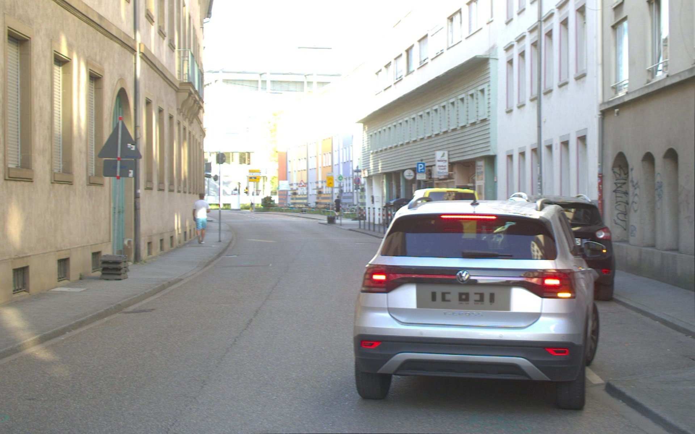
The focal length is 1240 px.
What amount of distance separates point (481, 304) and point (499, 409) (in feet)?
3.10

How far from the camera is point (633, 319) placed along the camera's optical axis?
16.2 meters

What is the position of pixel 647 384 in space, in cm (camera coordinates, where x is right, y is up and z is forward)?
(249, -141, 1020)

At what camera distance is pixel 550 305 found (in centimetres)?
870

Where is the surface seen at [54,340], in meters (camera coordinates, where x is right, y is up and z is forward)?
(-3.17, -1.38, 13.50)

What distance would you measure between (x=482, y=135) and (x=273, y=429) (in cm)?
3892

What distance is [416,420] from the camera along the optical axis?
861 centimetres

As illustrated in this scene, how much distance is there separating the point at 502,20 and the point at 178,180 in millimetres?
14636

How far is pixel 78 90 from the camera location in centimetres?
2238

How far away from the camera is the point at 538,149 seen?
123 feet

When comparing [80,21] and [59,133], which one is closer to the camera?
[59,133]

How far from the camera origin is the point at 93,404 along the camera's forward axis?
30.1ft

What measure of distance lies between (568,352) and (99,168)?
1659cm

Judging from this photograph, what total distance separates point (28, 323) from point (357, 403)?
255 inches

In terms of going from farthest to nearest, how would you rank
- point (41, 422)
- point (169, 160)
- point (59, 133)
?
1. point (169, 160)
2. point (59, 133)
3. point (41, 422)

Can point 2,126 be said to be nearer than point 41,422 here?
No

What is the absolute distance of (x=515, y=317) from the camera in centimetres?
874

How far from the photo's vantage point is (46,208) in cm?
1988

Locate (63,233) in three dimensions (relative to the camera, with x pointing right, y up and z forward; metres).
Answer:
(-4.79, -0.35, 21.07)

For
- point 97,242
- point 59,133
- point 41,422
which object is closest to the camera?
point 41,422

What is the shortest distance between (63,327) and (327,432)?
7.22 m

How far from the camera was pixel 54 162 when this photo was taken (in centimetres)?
2041
